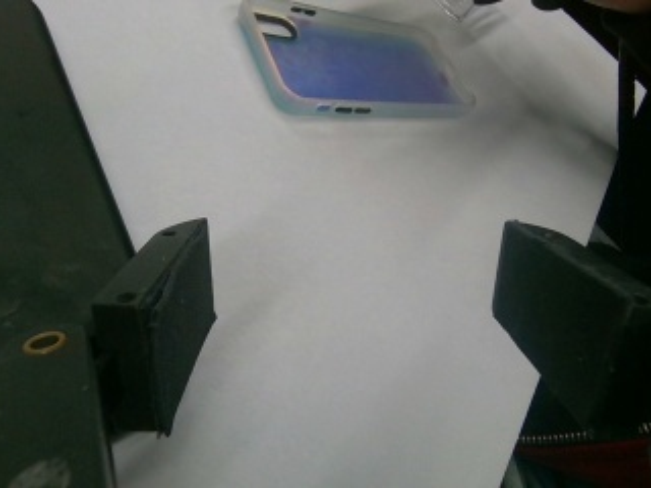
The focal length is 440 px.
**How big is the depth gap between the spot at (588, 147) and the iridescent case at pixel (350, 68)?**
10.1 cm.

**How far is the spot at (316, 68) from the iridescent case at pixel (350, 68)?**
2.6 cm.

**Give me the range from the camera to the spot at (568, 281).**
8.3 cm.

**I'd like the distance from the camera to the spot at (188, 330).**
8.5 cm.

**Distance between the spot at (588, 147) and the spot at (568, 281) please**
32.7 cm.

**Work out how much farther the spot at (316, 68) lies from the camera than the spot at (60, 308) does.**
12.3 cm.

